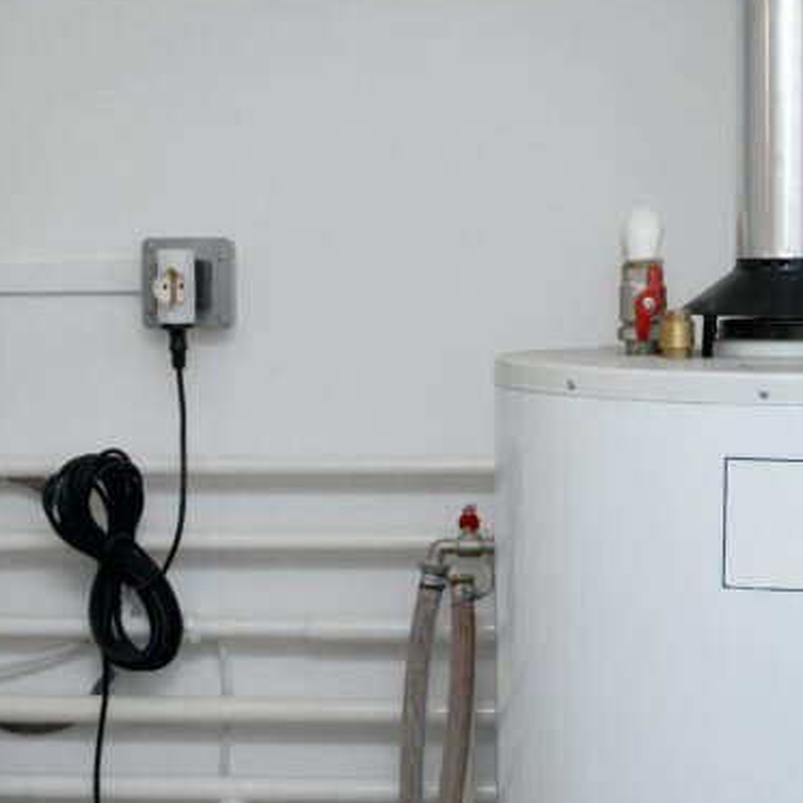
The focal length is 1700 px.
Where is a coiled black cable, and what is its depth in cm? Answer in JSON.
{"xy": [115, 557], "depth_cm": 185.5}
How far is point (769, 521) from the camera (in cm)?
128.1
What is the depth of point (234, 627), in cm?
189.7
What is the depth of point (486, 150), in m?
1.950
